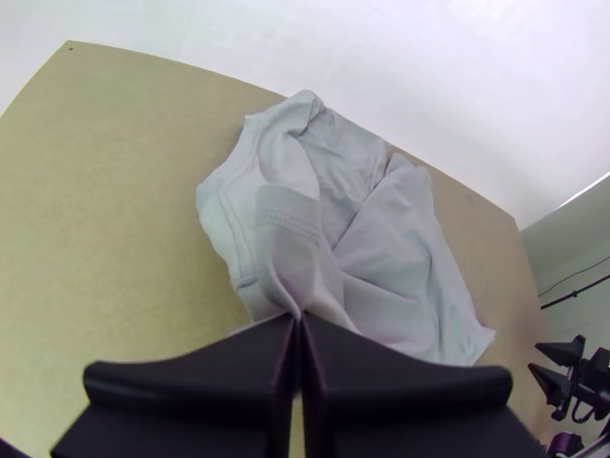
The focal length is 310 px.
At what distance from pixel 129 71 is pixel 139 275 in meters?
0.31

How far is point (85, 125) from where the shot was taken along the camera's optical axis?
11.39 inches

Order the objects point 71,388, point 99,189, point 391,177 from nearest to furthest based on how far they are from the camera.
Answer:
1. point 71,388
2. point 99,189
3. point 391,177

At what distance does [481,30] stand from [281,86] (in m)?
0.37

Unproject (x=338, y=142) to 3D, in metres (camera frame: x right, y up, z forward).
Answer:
(0.052, 0.136, 0.471)

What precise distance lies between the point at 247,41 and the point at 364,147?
260mm

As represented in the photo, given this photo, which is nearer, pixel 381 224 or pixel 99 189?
pixel 99 189

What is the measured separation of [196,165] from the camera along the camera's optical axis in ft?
1.13

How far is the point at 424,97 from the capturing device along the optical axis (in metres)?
0.52

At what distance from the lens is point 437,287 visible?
424 millimetres

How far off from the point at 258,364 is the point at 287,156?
35.4 cm

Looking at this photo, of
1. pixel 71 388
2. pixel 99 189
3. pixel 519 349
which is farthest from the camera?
pixel 519 349

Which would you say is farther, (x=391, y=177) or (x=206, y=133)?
(x=391, y=177)

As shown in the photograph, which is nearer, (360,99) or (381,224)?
(381,224)

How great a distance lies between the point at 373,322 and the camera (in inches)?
13.90

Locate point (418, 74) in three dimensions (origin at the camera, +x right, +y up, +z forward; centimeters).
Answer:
(20.4, 27.7, 48.0)

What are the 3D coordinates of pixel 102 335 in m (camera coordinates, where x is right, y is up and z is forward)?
(-0.175, -0.091, 0.215)

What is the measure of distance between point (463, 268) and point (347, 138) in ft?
1.06

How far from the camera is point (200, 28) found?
1.253 ft

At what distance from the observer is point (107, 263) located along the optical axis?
0.805 feet

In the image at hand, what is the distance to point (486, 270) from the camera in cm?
58.3

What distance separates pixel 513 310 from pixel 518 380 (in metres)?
0.17

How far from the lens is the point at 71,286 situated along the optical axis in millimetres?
217
